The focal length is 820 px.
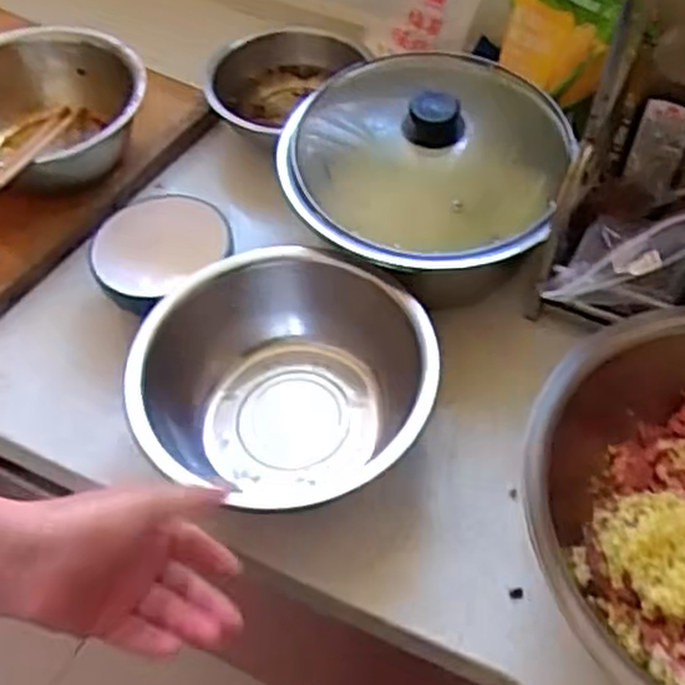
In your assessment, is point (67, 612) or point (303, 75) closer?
point (67, 612)

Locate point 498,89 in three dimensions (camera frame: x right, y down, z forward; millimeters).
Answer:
(143, -232, 725)

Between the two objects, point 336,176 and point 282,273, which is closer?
point 282,273

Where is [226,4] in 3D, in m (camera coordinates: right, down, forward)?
(-0.138, -0.403, 0.968)

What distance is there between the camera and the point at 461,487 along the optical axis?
64.1 centimetres

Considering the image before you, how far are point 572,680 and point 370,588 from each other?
5.82 inches

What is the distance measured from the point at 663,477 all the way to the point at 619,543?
0.237 ft

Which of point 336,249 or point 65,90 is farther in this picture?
point 65,90

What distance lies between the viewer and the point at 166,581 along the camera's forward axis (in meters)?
0.518

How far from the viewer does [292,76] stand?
88.7 cm

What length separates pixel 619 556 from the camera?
1.783 ft

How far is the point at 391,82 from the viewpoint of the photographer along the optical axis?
29.90 inches

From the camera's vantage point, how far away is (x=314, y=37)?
2.836 ft

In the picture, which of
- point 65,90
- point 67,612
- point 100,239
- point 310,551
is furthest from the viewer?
point 65,90

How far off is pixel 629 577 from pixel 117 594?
313mm

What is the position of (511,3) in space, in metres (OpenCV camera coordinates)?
(0.172, -0.349, 0.804)

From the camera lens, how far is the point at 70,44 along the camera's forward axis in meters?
0.798

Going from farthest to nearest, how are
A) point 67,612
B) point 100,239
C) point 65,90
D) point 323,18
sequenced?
1. point 323,18
2. point 65,90
3. point 100,239
4. point 67,612

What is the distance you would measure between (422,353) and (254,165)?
0.324 meters

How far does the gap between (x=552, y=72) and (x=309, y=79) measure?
27.0cm

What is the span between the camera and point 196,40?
1023mm

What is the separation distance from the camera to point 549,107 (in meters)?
0.707

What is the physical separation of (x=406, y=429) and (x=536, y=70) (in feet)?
1.291
